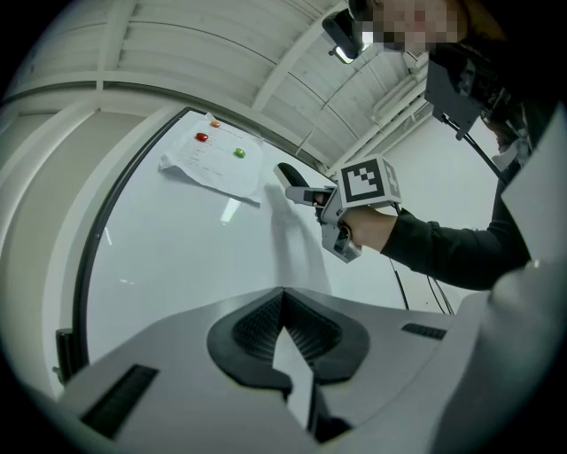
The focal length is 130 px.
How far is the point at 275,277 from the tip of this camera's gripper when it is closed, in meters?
0.101

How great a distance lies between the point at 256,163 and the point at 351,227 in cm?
28.6

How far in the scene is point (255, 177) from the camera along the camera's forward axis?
30.6cm

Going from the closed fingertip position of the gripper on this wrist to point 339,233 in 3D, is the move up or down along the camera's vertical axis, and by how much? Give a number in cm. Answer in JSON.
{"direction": "up", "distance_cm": 3.7}

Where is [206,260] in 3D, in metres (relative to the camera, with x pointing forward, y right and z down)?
(0.158, -0.100, 0.048)

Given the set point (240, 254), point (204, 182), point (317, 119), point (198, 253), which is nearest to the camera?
point (198, 253)

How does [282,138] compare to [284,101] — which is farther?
[282,138]

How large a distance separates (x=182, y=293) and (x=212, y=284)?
1.44 inches

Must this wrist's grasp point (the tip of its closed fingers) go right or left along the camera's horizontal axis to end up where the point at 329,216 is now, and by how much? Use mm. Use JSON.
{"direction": "right", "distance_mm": 62}

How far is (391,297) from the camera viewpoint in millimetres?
456

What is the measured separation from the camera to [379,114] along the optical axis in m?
1.129

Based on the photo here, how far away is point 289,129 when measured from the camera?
1464 millimetres

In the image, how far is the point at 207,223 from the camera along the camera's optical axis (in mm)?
183

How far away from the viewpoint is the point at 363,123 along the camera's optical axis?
147.3cm

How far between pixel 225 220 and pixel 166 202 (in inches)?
3.68

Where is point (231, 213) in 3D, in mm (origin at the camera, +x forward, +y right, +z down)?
(218, -88, -18)

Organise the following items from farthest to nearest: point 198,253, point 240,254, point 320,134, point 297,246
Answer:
point 320,134
point 297,246
point 240,254
point 198,253

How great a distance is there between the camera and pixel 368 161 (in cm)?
15.1

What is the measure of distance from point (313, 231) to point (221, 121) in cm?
46.6

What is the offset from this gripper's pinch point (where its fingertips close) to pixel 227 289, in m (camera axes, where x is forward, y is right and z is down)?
(0.044, -0.080, 0.031)

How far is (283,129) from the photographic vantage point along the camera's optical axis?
1302mm

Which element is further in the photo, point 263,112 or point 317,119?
point 317,119

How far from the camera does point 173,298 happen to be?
11.2 cm

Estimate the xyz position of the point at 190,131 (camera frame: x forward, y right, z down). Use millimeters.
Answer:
(253, -230, -231)

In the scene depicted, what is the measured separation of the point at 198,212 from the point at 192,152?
0.154 m

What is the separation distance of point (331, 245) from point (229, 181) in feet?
0.753
